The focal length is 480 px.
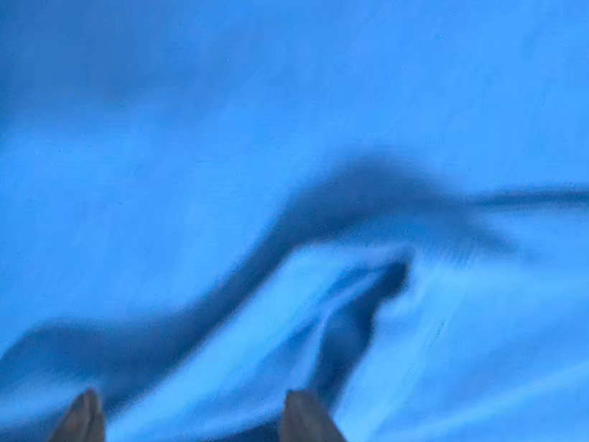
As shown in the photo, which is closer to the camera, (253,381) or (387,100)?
(387,100)

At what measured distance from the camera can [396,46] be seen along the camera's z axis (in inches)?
5.20

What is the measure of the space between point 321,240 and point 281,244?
12 millimetres

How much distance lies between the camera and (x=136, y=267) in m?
0.143

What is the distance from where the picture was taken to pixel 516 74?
0.142 meters

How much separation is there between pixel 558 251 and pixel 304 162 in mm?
81

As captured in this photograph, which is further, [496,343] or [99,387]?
[496,343]

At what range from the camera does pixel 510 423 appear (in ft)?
0.658

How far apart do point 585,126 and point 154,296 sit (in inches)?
5.23

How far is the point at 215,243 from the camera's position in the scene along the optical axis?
0.145 metres

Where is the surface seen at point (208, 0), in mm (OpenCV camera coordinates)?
(-22, -54, 117)

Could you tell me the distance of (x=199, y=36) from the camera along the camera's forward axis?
0.120 metres

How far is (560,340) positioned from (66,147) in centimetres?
16.6

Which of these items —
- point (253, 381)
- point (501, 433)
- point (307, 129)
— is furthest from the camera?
point (501, 433)

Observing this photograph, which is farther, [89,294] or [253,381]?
[253,381]

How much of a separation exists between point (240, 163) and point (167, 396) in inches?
2.89

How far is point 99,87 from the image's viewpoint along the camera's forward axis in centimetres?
11.9

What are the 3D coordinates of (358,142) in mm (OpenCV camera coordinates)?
(17, -21, 141)

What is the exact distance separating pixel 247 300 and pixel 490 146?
3.21 inches

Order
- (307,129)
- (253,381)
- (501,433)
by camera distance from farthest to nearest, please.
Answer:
(501,433) > (253,381) > (307,129)

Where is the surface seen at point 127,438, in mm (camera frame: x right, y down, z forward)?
(-55, 65, 160)

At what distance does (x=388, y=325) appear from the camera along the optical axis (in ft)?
0.520

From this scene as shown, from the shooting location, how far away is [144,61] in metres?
0.119
